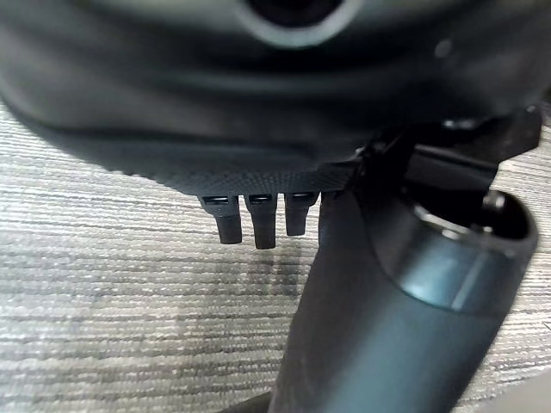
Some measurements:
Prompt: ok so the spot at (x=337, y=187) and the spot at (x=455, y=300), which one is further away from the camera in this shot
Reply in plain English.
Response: It's the spot at (x=337, y=187).

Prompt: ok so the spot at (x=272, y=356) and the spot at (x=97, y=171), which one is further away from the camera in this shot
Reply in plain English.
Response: It's the spot at (x=97, y=171).

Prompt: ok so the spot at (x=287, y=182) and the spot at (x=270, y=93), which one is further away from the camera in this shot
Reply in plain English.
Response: It's the spot at (x=287, y=182).

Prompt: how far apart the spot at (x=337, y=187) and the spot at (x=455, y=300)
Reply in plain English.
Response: The distance is about 44 mm.

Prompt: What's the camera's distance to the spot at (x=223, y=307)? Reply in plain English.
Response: 163 mm, roughly.

